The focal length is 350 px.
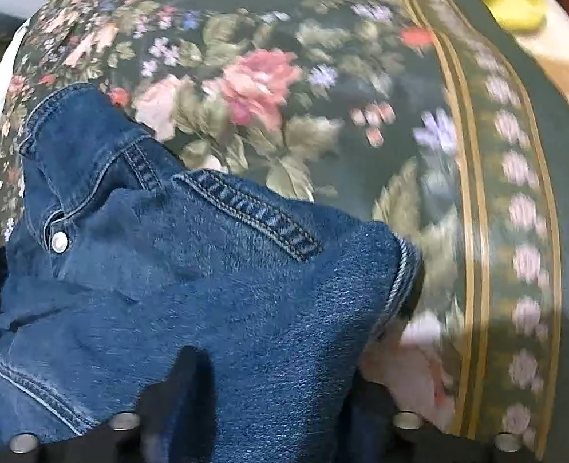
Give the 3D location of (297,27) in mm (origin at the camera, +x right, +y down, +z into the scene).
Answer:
(9, -119, 181)

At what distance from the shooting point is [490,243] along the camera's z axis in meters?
0.113

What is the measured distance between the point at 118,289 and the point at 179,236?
0.184 ft

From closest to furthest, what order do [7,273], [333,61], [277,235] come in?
[277,235], [333,61], [7,273]

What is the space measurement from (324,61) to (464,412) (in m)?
0.170

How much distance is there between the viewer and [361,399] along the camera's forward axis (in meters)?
0.086

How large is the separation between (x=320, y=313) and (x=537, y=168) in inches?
3.96

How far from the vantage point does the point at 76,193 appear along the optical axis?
0.197 m

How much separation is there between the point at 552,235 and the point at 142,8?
31.8 cm

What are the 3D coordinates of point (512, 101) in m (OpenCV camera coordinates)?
(0.097, -0.057, 0.119)

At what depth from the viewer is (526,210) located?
108 millimetres

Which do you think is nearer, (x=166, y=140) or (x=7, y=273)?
(x=166, y=140)

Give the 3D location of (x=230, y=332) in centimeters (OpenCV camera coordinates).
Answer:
(-1.8, 3.4, 11.4)

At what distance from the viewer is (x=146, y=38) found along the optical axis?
22.6 centimetres

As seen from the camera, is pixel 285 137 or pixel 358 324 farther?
pixel 285 137

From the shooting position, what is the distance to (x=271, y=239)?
0.434 feet

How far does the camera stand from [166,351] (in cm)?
12.4

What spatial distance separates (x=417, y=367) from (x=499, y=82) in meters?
0.125

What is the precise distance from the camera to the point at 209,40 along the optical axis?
0.667ft

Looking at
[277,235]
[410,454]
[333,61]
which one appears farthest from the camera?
[333,61]

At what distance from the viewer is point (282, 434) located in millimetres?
82

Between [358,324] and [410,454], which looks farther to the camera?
[358,324]

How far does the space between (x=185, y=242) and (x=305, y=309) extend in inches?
2.76
